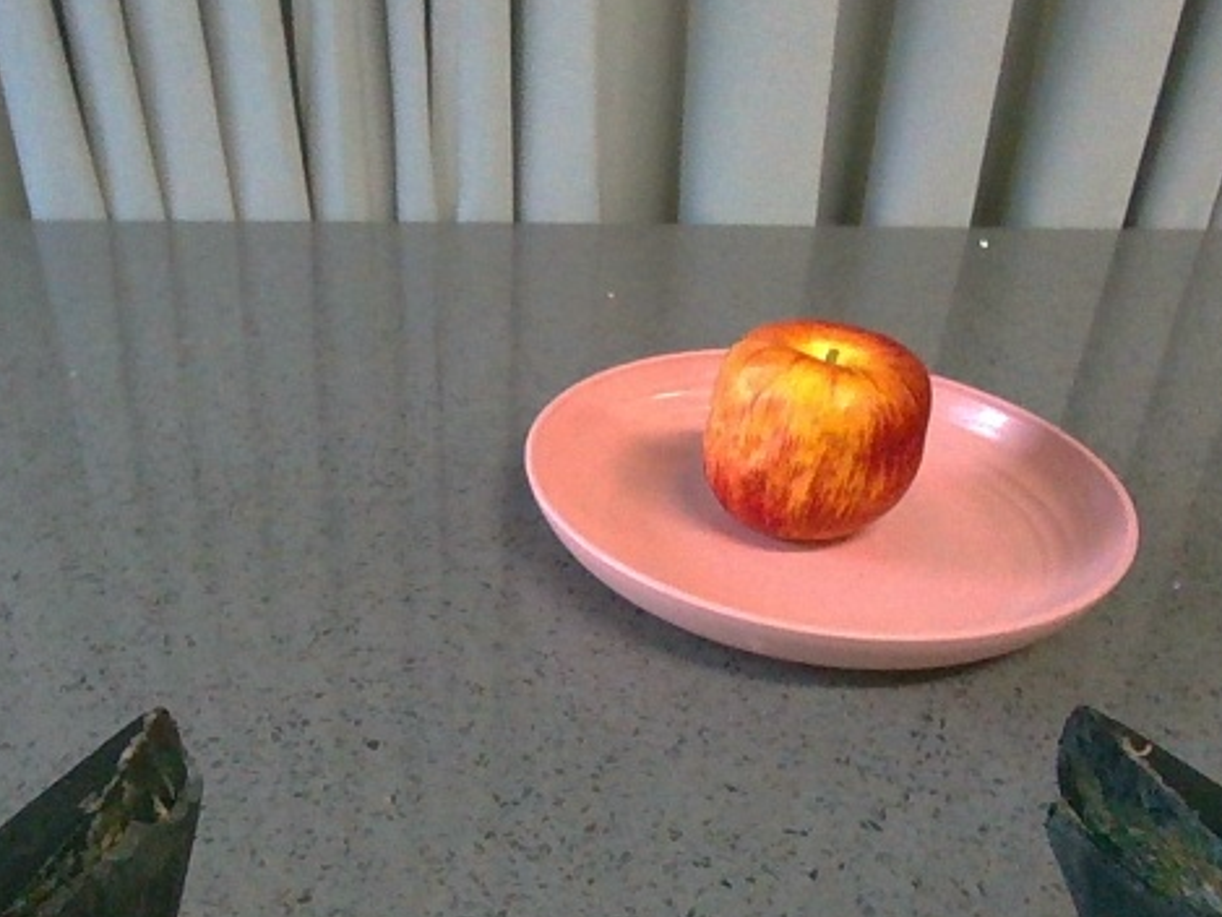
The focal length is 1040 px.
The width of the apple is 6.6 cm.
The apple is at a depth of 30.6 cm.
